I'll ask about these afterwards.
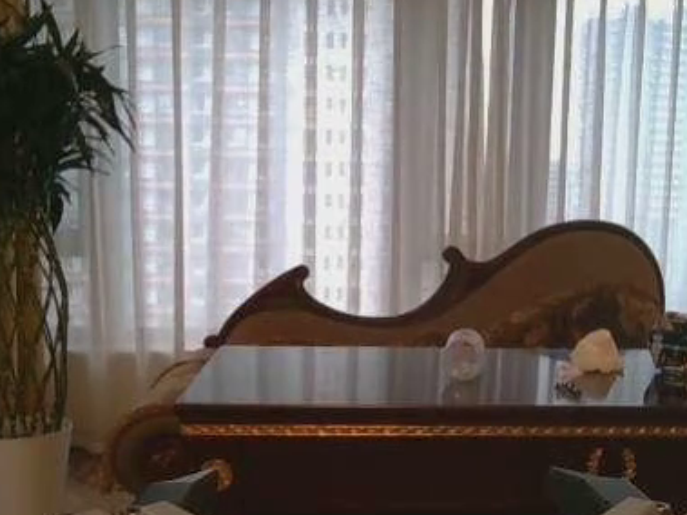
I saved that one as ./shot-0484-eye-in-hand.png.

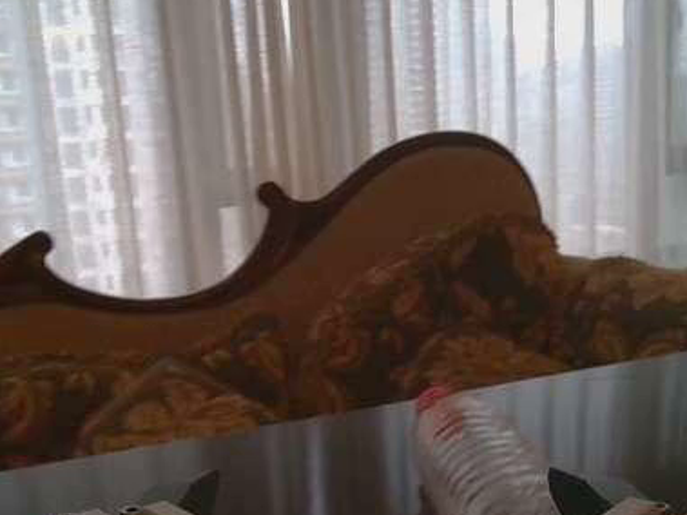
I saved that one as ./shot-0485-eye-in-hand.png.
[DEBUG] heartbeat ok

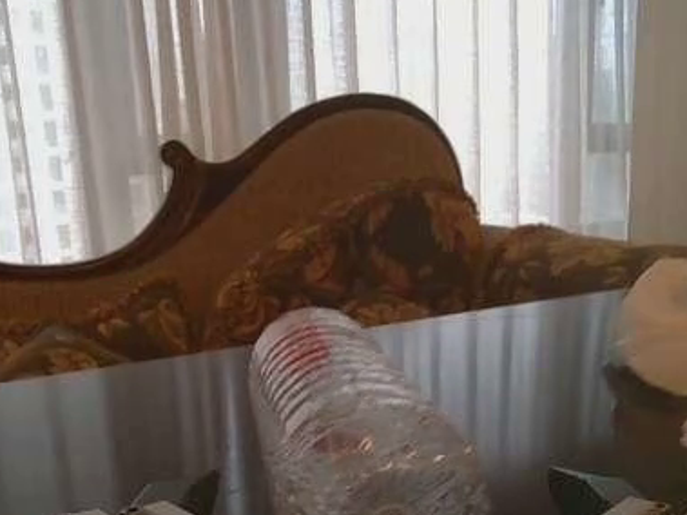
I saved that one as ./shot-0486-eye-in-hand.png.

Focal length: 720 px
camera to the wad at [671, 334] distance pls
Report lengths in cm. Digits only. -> 40
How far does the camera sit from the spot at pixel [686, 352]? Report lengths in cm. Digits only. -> 39
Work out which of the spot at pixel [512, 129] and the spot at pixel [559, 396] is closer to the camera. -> spot at pixel [559, 396]
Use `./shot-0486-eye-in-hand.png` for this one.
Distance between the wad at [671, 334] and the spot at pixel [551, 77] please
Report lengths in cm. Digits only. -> 276
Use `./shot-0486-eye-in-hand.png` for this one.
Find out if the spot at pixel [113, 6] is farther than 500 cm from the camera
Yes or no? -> no
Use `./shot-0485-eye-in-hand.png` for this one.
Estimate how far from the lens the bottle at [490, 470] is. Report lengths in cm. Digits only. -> 33
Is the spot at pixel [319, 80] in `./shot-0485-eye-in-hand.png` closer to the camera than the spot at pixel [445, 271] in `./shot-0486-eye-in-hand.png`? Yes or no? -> no
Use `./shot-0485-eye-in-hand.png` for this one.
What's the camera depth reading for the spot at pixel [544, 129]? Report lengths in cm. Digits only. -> 284
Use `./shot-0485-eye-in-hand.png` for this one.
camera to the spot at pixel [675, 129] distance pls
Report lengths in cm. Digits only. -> 309
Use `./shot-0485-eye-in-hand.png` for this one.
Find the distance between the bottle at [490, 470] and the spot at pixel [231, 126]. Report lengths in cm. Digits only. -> 218
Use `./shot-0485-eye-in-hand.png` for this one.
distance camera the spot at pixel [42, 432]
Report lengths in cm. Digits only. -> 137
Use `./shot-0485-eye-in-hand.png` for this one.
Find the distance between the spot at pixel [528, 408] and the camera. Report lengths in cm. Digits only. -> 57
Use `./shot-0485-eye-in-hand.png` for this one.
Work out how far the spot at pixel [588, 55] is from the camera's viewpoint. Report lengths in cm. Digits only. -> 288
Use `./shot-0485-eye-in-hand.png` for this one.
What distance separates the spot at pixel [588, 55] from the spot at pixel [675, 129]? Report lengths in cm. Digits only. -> 56
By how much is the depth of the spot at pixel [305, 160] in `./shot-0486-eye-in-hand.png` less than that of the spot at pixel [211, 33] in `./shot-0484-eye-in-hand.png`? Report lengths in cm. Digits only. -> 134
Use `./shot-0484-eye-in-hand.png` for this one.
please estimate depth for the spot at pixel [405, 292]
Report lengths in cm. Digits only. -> 326
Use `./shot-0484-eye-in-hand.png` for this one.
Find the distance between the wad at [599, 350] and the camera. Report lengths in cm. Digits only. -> 120
